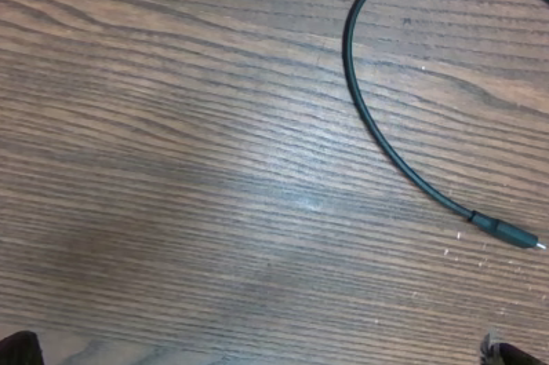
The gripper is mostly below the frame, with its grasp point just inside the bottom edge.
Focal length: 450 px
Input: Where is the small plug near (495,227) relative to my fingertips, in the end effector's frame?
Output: right: 0.116 meters, down: 0.039 meters, forward: 0.129 meters
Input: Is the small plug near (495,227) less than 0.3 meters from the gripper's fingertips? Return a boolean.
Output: true
